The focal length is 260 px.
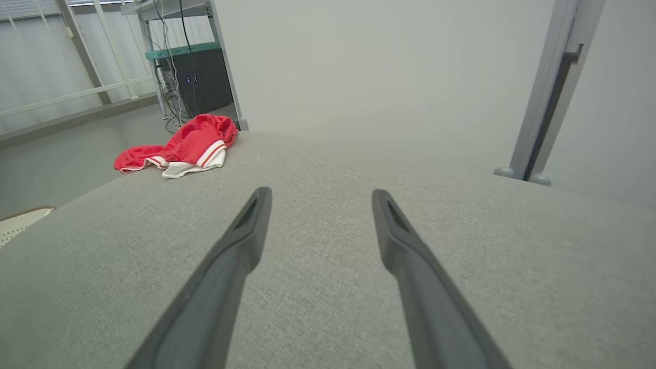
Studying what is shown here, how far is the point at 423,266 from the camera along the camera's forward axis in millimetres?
73

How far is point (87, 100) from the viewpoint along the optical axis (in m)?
2.743

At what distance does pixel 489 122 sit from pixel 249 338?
61.8 cm

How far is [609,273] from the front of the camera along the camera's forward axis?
0.198 m

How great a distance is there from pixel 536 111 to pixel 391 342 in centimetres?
57.1

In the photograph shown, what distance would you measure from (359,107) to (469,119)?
294 mm

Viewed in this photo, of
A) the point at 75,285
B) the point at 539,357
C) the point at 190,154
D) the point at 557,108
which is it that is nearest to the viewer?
the point at 539,357

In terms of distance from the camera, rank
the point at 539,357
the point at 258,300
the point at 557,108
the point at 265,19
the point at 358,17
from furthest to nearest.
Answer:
the point at 265,19
the point at 358,17
the point at 557,108
the point at 258,300
the point at 539,357

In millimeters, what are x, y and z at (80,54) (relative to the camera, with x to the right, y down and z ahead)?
(-2623, -1381, 2549)

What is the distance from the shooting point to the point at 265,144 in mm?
507

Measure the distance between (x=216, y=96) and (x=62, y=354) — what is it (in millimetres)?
2333

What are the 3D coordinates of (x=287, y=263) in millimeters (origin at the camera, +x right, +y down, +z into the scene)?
(-36, 71, 232)

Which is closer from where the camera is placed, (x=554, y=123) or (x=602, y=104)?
(x=602, y=104)

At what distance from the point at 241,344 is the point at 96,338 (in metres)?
0.128

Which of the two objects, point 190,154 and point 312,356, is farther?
point 190,154

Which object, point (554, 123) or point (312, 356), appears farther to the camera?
point (554, 123)

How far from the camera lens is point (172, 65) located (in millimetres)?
1969

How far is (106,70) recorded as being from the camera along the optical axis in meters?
2.797

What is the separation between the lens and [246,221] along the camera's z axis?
0.285ft

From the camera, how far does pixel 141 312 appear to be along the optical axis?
8.27 inches

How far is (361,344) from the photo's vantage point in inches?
6.71

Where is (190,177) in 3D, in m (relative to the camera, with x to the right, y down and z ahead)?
(-0.214, -0.011, 0.396)

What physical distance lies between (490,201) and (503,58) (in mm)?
376
